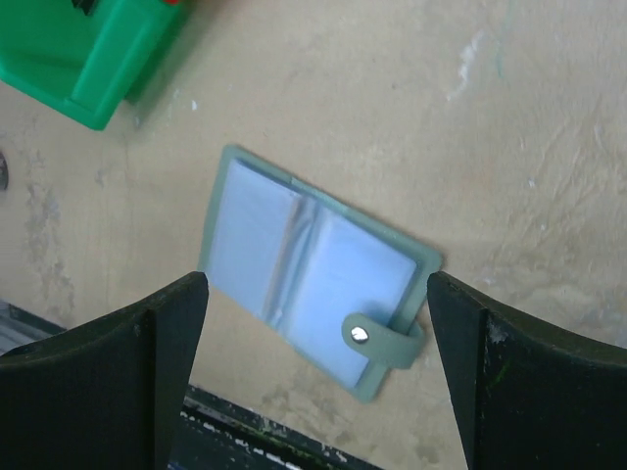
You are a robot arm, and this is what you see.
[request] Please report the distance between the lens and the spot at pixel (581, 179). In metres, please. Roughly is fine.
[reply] 0.16 meters
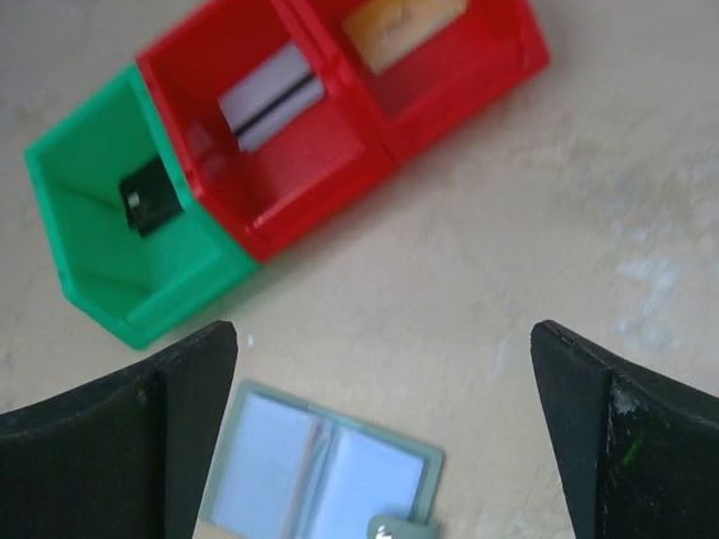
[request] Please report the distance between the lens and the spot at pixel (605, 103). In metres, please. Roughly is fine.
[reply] 0.33 meters
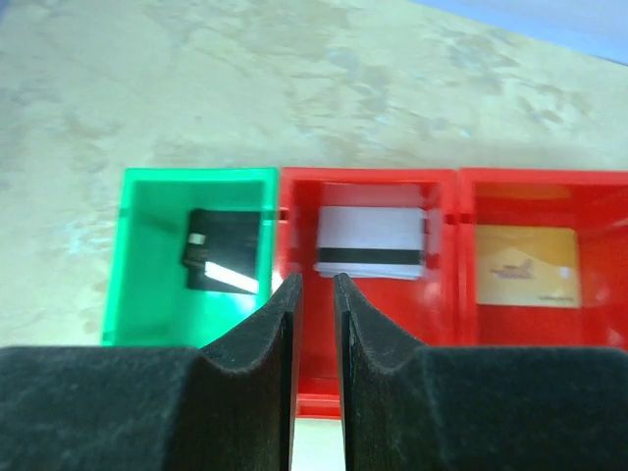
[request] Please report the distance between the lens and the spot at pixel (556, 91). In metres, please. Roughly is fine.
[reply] 0.33 meters
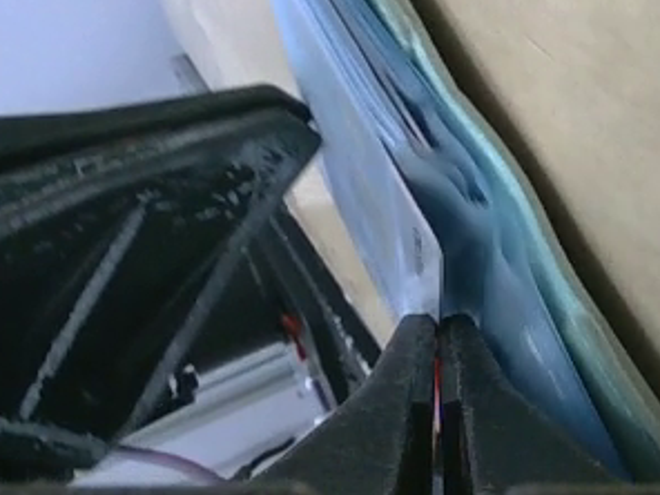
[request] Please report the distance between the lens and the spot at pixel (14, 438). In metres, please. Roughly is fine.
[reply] 0.18 meters
